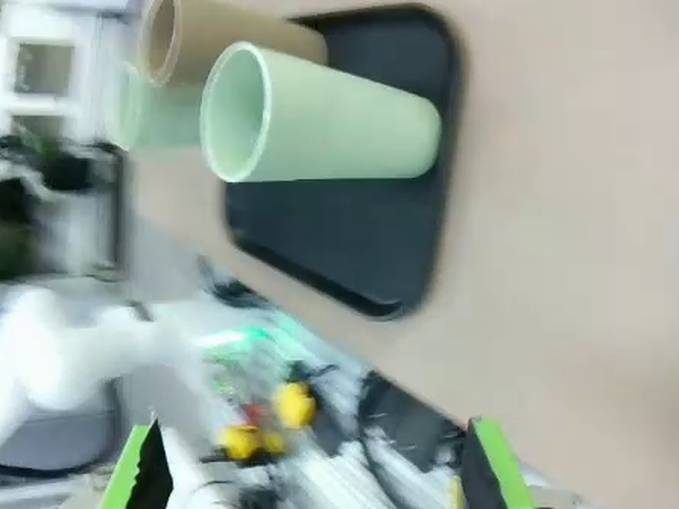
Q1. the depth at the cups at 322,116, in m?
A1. about 0.320 metres

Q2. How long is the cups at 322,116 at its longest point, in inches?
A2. about 6.9 inches

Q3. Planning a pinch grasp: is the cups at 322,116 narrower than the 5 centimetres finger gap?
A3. no

